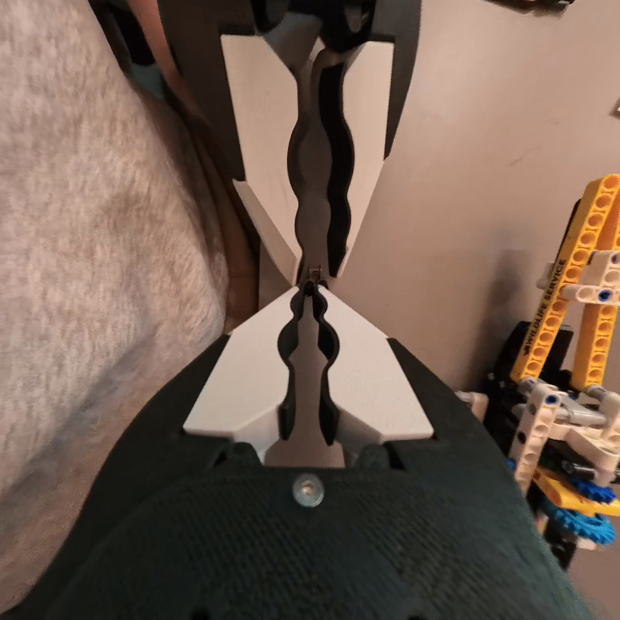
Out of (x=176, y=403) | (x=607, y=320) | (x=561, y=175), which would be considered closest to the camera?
(x=176, y=403)

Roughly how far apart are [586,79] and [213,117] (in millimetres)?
207

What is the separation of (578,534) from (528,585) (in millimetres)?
120

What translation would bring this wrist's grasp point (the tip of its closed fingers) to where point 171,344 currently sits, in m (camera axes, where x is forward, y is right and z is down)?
(-0.009, -0.076, 0.034)

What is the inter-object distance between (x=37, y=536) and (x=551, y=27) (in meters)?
0.374

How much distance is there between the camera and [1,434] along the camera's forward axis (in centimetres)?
8.8

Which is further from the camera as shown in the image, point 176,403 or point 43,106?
point 43,106

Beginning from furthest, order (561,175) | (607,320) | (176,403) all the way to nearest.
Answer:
(561,175), (607,320), (176,403)

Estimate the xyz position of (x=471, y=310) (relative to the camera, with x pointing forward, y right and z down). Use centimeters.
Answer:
(16.3, 10.2, 0.1)

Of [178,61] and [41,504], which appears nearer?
[178,61]

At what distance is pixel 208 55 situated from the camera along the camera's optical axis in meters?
0.079

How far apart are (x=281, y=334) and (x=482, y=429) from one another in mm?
65

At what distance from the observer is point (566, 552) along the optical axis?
0.135 meters

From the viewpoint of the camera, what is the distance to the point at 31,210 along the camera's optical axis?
0.328 ft

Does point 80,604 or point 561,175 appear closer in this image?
point 80,604

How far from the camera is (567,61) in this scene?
14.6 cm

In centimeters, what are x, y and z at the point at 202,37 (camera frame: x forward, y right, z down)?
(7.6, -3.1, -8.0)

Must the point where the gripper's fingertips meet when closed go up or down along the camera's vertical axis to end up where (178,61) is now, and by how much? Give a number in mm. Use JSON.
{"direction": "up", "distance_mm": 59}

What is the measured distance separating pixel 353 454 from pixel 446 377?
12.0cm

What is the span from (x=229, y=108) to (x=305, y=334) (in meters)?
0.123

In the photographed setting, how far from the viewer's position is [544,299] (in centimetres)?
12.9

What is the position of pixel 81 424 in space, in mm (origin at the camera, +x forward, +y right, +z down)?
(123, -108, 54)

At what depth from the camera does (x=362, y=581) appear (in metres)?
0.040

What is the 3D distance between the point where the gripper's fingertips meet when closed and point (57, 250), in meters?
0.113

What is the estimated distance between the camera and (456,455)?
59 mm

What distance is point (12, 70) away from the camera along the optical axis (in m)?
0.094

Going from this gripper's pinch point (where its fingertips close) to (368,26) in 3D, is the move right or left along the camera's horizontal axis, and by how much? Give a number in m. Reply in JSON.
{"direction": "right", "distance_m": 0.022}
